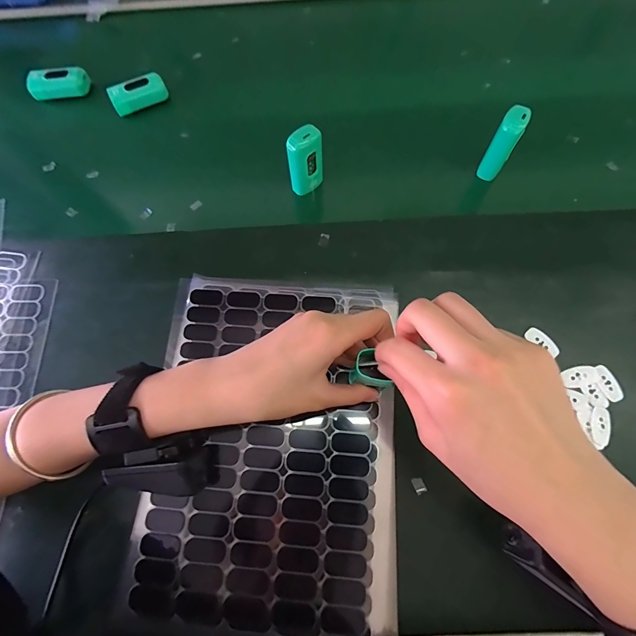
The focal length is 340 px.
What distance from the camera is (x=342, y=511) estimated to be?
0.848 ft

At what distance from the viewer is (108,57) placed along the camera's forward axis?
47.7 cm

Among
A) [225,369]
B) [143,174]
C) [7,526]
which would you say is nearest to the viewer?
[225,369]

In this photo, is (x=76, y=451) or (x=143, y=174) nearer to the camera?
(x=76, y=451)

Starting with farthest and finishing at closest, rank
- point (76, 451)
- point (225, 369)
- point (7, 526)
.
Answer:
point (7, 526), point (76, 451), point (225, 369)

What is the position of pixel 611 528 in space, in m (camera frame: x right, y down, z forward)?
(0.134, 0.096, 0.155)

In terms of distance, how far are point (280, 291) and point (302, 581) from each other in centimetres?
22.9

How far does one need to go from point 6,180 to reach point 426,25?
598mm

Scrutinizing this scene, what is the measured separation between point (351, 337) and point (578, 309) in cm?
23.4

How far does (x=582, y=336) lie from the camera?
304mm

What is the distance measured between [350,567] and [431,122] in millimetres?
481

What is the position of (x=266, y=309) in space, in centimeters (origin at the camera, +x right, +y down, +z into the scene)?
(-4.7, -0.7, 31.1)

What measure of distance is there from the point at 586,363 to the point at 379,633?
0.27 meters

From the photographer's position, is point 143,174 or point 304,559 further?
point 143,174

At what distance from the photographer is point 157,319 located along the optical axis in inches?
12.37

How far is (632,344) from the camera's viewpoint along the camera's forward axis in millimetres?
299

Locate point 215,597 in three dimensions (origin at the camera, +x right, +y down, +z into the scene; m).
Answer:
(-0.074, 0.200, 0.242)

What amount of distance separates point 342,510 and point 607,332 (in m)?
0.28

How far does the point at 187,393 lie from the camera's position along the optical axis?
21.3cm

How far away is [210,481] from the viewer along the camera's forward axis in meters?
0.27

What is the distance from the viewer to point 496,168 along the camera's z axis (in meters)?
0.36

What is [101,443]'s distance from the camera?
0.21 m

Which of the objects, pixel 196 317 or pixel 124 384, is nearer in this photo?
pixel 124 384
